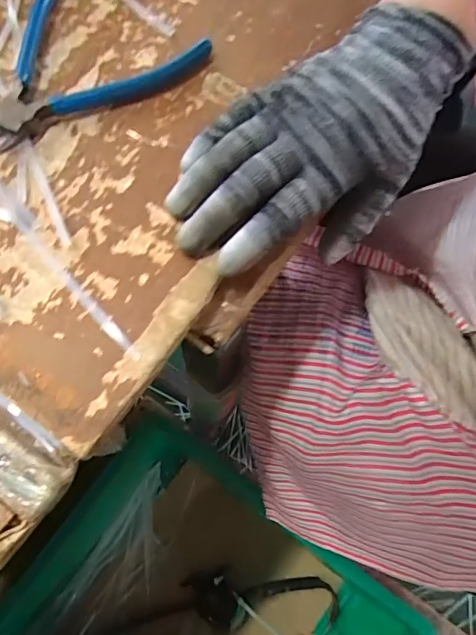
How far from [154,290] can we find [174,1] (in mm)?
202

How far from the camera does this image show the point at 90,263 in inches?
10.31

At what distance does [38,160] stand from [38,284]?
0.258 feet

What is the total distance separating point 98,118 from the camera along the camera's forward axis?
29.2cm

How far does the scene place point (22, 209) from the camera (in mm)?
270

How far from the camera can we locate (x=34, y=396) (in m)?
0.24

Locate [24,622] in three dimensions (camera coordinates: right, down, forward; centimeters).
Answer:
(-30.5, 43.6, 62.6)

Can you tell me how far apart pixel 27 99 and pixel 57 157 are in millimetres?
40

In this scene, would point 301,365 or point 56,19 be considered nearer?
point 56,19

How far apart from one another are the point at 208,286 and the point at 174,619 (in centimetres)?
63.0

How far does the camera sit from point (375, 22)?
27.1cm

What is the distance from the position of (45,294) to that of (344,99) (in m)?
0.19

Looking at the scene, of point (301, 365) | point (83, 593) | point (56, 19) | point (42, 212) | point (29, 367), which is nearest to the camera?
point (29, 367)

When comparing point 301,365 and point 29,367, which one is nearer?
point 29,367

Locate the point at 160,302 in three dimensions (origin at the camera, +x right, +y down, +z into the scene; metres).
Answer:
(-0.043, -0.008, 0.259)

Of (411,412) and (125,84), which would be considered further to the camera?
(411,412)

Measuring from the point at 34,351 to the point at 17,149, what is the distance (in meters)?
0.12

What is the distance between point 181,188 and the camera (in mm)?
263

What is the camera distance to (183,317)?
25.6cm

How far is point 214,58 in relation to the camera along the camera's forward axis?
0.31m

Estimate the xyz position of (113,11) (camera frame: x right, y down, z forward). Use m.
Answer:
(-0.082, -0.197, 0.319)

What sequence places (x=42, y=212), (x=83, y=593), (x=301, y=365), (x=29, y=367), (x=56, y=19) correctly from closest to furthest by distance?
(x=29, y=367) → (x=42, y=212) → (x=56, y=19) → (x=301, y=365) → (x=83, y=593)

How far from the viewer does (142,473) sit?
76.9 cm
